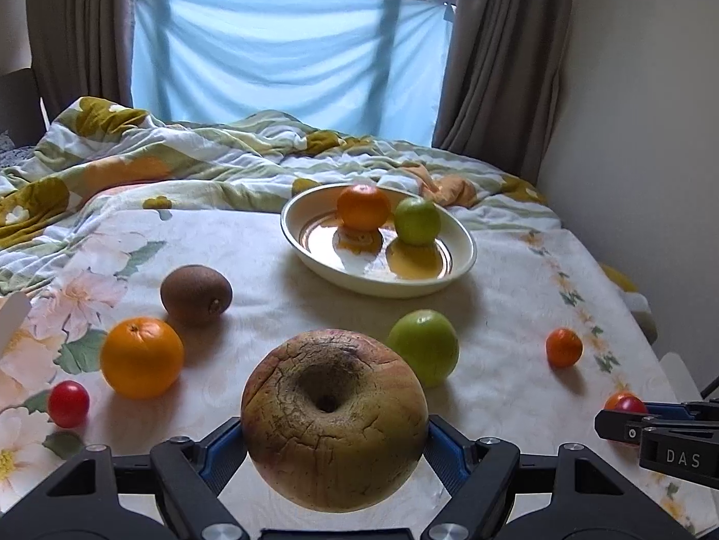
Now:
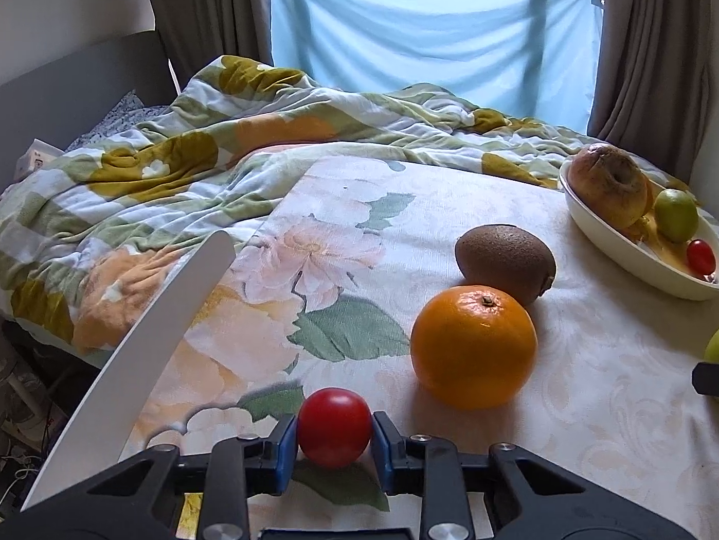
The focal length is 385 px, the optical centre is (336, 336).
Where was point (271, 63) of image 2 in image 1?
[128, 99]
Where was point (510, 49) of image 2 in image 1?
[357, 70]
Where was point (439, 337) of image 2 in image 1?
[105, 353]
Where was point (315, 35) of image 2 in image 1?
[173, 67]
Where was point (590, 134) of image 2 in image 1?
[433, 143]
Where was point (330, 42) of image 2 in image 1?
[186, 74]
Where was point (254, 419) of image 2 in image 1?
[29, 413]
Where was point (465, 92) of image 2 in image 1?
[309, 115]
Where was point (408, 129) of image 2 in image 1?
[236, 160]
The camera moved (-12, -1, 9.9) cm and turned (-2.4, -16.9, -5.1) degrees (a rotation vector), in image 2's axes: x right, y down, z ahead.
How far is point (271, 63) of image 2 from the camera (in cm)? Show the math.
In image 1: (128, 99)
Lens distortion: too large to triangulate
Depth ≈ 118.4 cm
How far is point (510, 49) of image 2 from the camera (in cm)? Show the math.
In image 1: (357, 70)
Lens distortion: too large to triangulate
Depth ≈ 102.4 cm
